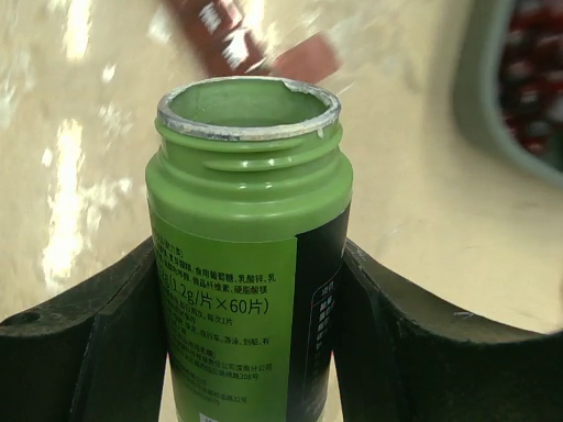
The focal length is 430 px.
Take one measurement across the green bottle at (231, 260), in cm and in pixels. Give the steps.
Real span ≈ 4.3 cm
Endpoints: (157, 260), (341, 260)
Apparent span = 341 - 157 = 184 px
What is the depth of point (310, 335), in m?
0.10
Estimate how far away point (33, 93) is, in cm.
28.5
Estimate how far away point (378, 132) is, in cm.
32.6
